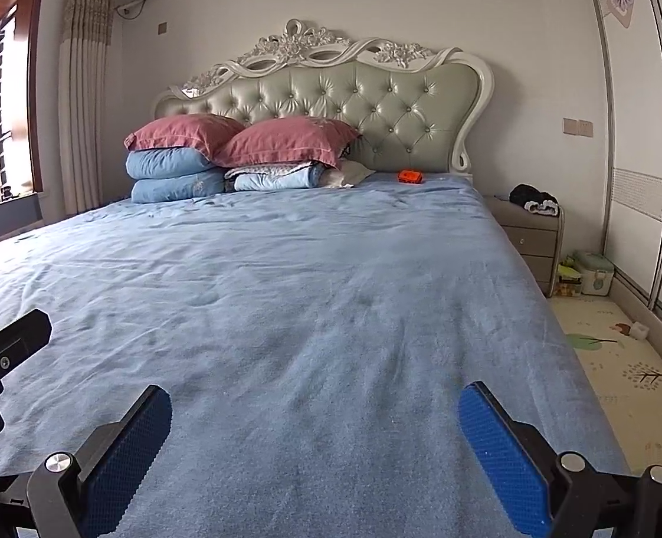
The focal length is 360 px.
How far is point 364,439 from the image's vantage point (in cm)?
20.7

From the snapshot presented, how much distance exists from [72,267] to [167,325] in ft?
1.467

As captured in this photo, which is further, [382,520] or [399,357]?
[399,357]

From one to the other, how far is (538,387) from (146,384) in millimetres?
319

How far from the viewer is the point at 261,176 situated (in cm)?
161.2

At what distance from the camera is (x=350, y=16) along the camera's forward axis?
5.647 feet

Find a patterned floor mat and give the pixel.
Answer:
(633,391)

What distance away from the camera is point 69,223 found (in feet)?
4.317

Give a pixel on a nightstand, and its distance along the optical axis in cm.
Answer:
(530,232), 151.7 cm

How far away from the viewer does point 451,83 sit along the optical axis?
5.337 feet

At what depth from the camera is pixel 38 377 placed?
255 mm

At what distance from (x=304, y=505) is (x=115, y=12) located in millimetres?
3196

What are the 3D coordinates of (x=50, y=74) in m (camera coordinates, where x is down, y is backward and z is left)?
(-1.303, -1.564, 1.783)

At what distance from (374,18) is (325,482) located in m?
2.177

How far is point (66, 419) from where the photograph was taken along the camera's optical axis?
20.4 cm

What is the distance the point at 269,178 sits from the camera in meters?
1.591

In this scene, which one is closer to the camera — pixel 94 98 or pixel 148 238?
pixel 148 238

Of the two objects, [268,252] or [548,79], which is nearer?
[268,252]

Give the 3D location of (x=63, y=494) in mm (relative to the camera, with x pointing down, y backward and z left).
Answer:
(44, -46, 52)
